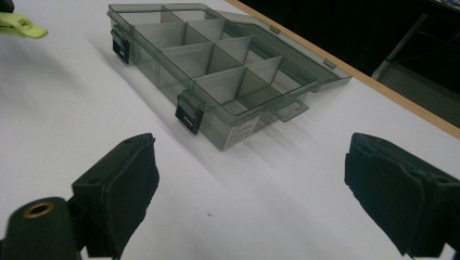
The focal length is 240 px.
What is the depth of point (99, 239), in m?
0.06
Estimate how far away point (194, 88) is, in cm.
18.3
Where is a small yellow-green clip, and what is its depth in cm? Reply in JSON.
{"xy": [16, 25], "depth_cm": 16.4}
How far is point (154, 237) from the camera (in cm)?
13.7
